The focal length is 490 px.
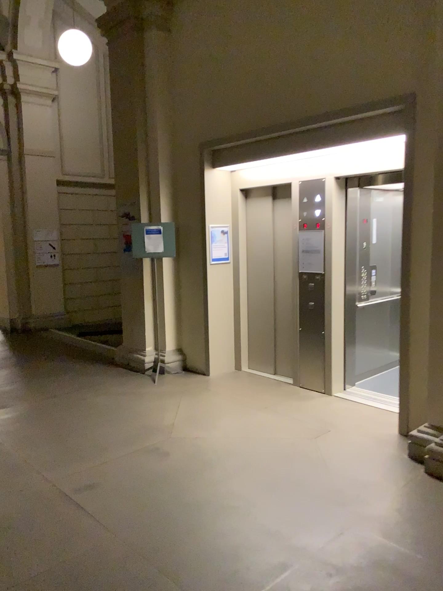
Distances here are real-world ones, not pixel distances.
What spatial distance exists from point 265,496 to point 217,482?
1.17 ft

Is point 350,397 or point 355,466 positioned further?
point 350,397

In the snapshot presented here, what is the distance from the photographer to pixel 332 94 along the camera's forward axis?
13.8 ft

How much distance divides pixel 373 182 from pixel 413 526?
3153 millimetres

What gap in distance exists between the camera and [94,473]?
11.2 ft

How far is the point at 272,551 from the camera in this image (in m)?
2.55

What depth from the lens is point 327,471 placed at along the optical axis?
339cm

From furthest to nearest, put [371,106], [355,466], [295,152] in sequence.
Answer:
[295,152] > [371,106] > [355,466]

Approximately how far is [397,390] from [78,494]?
258 centimetres

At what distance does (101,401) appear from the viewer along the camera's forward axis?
484 cm

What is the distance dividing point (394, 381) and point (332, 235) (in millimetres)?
1601

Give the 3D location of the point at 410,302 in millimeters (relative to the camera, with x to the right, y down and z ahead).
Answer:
(1490, 105, 3834)

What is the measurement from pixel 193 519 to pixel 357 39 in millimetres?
3783

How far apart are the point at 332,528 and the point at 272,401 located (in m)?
2.15

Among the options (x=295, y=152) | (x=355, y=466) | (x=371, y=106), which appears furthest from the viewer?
(x=295, y=152)

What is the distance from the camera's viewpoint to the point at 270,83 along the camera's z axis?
15.4 ft

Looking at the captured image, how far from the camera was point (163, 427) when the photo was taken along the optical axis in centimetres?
422

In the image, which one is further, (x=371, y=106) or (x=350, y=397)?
(x=350, y=397)

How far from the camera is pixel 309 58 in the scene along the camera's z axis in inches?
171

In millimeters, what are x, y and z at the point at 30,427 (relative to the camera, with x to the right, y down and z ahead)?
(-1656, 1200, 4254)

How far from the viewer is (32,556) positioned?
2547 millimetres

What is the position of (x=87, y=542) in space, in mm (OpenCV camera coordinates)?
(-720, 1373, 2652)
